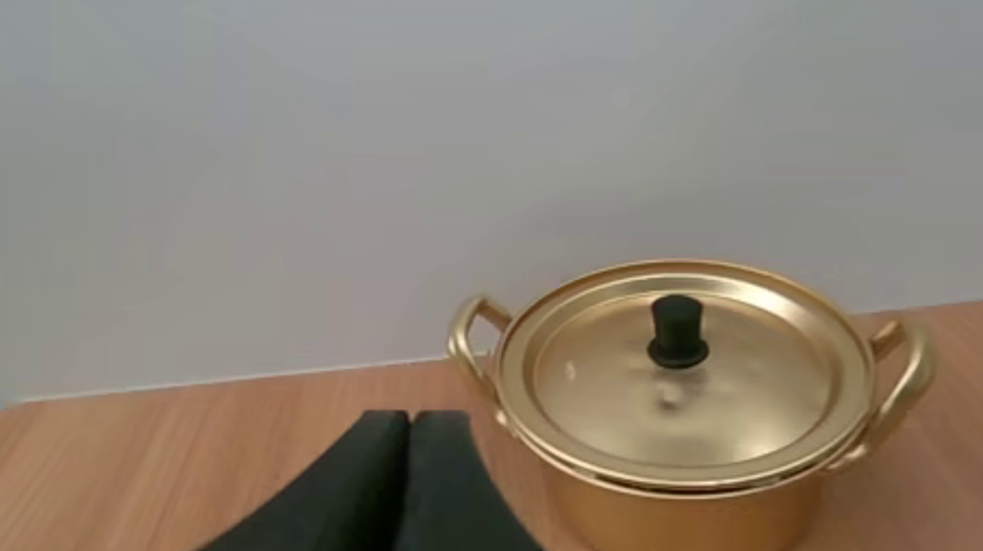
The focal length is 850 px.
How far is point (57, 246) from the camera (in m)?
0.49
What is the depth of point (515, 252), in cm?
50.2
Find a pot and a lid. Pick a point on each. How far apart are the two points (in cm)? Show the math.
Pot: at (691, 398), depth ~ 33.0 cm
Lid: at (652, 376), depth ~ 34.5 cm
Difference in the image plane ~ 1.4 cm
Depth difference = 34.5 - 33.0 = 1.5 cm
Distance = sqrt(difference in the image plane**2 + depth difference**2) = sqrt(1.4**2 + 1.5**2) = 2.1 cm
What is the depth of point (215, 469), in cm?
43.6
